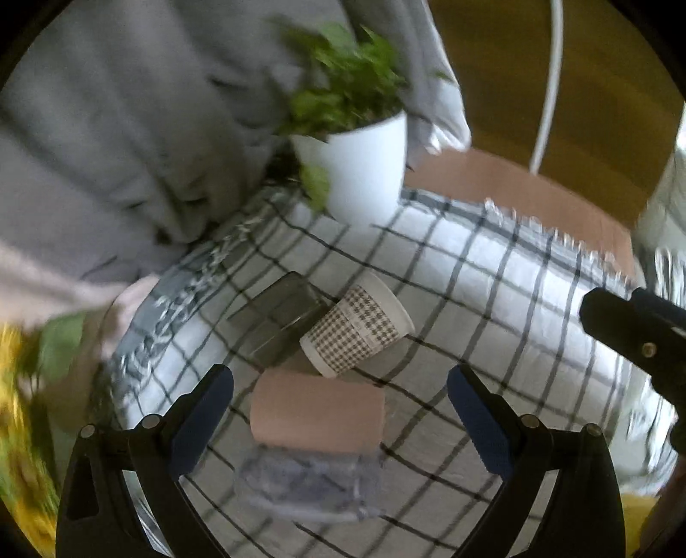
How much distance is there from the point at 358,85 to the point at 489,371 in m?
0.328

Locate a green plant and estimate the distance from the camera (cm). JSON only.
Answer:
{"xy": [360, 168], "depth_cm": 26.1}

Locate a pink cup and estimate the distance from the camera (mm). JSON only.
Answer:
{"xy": [317, 413], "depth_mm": 190}

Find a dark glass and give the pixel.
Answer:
(279, 320)

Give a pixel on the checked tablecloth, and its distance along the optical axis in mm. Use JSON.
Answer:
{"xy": [493, 275], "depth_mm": 283}

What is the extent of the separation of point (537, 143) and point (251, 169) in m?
0.499

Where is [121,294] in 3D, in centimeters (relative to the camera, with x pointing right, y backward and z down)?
(-34.6, -31.2, 0.4)

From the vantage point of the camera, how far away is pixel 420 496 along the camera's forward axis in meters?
0.186

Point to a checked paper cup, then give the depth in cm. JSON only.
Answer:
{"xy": [357, 332], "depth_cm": 22.5}

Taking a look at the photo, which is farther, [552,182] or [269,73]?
[552,182]

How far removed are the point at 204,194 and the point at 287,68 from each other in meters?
0.216

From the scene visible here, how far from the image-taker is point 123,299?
0.311 m

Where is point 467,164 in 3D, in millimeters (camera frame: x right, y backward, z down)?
(232, -402, -232)

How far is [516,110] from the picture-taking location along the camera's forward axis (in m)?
0.299

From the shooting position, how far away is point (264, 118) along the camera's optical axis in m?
0.348

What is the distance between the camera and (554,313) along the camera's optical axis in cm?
24.0

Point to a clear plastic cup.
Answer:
(309, 485)

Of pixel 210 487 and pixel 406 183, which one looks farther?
pixel 406 183

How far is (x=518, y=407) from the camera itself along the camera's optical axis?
0.674 feet

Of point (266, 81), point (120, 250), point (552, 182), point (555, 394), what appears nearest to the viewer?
point (555, 394)

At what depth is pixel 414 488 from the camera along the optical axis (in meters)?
0.192

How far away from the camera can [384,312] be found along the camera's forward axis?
0.731 ft

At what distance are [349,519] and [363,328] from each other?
19.3 centimetres
